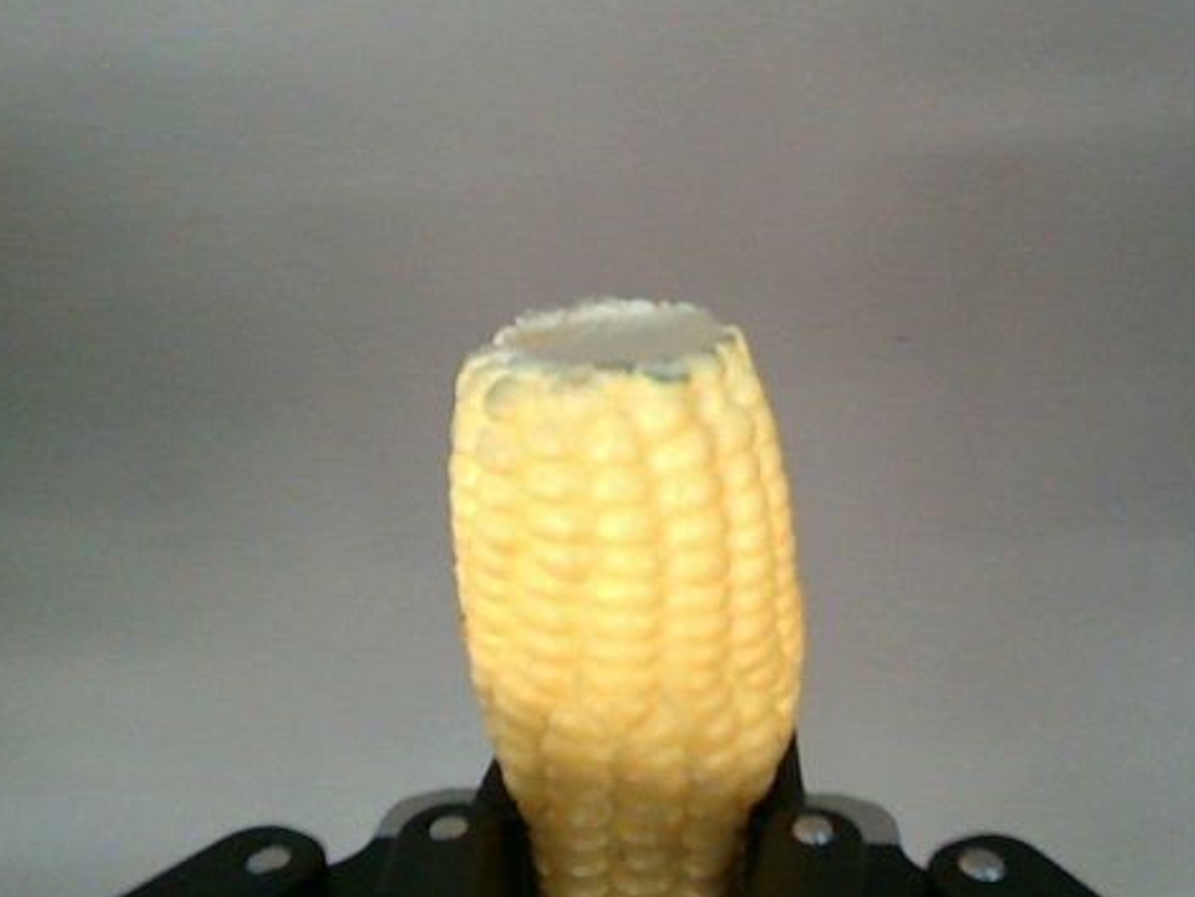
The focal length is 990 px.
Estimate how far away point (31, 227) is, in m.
0.383
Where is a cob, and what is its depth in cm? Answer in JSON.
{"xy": [626, 573], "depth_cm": 10.3}
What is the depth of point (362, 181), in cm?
36.8
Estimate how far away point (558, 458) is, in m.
0.102
